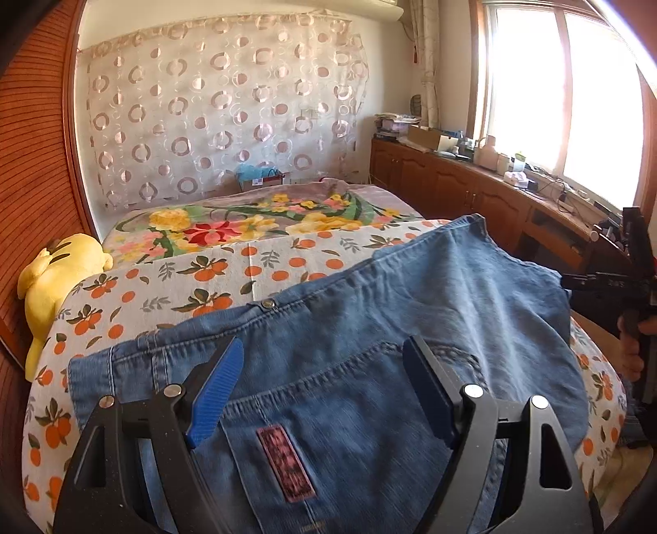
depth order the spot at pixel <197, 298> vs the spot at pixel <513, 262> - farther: spot at pixel <513, 262>
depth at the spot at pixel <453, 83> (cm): 138.2
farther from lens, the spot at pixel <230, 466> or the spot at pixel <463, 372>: spot at pixel <463, 372>
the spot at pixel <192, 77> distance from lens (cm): 118.1
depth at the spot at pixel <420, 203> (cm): 169.7
